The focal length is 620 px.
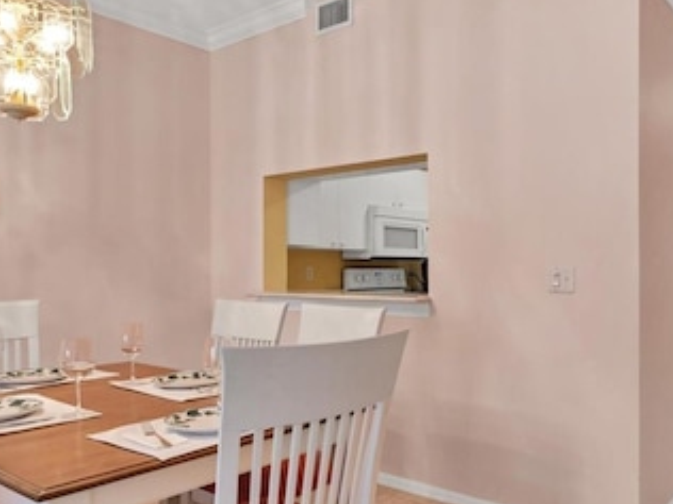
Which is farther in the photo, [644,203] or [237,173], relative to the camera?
[237,173]

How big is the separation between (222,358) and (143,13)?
11.2ft

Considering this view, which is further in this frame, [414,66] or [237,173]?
[237,173]

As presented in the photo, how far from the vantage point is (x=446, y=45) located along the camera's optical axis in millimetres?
3033

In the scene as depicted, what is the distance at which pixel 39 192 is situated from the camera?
368 centimetres

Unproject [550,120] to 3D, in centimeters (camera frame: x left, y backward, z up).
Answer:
(-92, -260, 56)

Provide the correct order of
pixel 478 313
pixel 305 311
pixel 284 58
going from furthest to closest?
pixel 284 58 → pixel 478 313 → pixel 305 311

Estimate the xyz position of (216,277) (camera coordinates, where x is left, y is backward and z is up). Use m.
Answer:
(0.76, -4.32, -0.19)

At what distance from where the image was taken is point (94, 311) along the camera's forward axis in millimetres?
3830

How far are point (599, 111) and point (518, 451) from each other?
150cm

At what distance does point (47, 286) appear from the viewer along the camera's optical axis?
12.1 ft

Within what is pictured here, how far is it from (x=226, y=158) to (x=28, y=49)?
2028 mm

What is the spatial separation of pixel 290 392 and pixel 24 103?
5.09ft

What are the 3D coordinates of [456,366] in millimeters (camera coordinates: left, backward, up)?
(-587, -2920, -558)

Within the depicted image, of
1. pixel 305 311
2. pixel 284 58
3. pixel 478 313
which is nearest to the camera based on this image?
pixel 305 311

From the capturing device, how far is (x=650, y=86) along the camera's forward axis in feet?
8.05

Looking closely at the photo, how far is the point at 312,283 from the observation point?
186 inches

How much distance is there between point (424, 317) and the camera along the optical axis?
3077 mm

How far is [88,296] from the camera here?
150 inches

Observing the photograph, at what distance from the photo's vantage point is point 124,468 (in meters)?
1.33

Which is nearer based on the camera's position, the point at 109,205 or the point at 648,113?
the point at 648,113

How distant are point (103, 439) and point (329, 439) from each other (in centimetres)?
57

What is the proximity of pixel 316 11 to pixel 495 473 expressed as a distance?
8.80 feet
